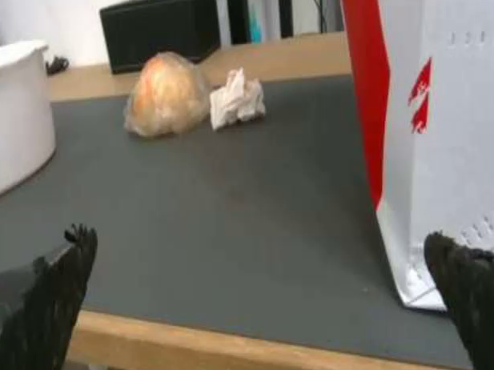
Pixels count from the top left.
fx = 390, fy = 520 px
[request] From this photo, how wide is the tissue (mm)?
[reply] 59mm
[request] Could you estimate how far the tissue is from the camera (mm)?
[reply] 417mm
[request] How much distance lies between the ball and the tissue, point to point (mm)?
[reply] 77mm
[request] Distance of the ball from the lens (mm)?
[reply] 427mm
